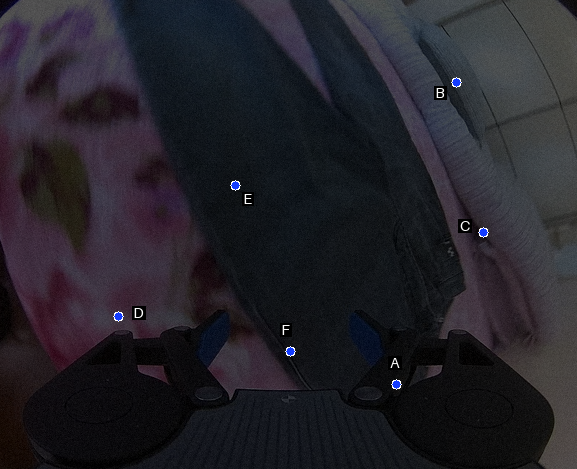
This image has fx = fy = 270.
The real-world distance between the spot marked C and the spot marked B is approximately 476 millimeters.
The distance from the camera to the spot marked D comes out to 145 millimeters.
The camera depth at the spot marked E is 209 millimeters.
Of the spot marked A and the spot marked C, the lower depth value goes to the spot marked A.
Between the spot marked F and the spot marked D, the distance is 137 millimeters.
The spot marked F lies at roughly 207 millimeters from the camera.
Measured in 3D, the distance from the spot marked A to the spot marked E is 183 millimeters.
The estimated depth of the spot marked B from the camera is 614 millimeters.
